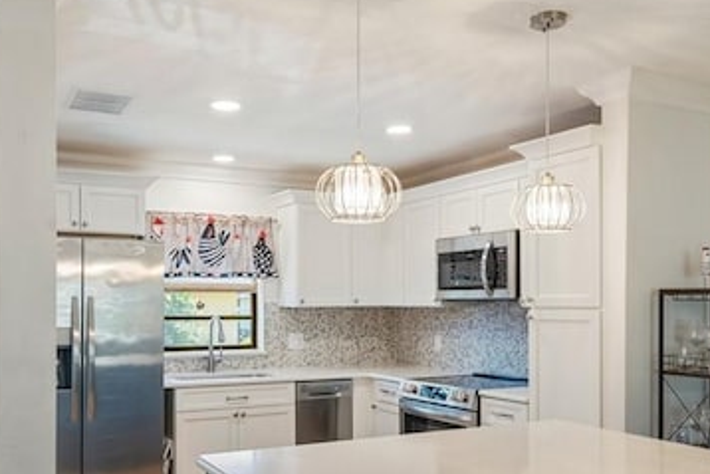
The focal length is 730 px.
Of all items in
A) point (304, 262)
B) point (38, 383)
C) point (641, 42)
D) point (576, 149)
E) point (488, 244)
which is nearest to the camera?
point (38, 383)

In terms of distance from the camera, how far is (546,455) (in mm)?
2399

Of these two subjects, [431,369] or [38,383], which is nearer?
[38,383]

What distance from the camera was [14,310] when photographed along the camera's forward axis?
1977mm

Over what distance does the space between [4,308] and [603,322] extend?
103 inches

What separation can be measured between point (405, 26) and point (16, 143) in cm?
143

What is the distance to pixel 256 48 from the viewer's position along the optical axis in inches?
116

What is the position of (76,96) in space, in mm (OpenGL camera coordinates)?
(-1352, 678, -3551)

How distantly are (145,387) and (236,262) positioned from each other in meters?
1.39

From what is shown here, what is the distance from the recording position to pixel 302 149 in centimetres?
485

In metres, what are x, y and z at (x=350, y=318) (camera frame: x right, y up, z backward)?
(-0.04, -0.66, -5.85)

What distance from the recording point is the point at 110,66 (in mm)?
3144

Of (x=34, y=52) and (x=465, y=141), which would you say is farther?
(x=465, y=141)

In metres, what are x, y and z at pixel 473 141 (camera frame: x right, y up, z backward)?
(0.73, 0.59, -4.69)

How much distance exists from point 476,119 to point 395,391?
74.0 inches

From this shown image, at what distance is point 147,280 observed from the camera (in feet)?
14.0

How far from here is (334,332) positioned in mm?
5771

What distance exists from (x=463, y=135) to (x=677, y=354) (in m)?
1.80

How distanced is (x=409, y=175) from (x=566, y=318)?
2.40m

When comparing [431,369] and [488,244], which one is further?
[431,369]

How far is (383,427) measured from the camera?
4973 mm

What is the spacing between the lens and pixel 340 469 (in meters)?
2.17

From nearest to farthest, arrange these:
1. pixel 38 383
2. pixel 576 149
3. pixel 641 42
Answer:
1. pixel 38 383
2. pixel 641 42
3. pixel 576 149
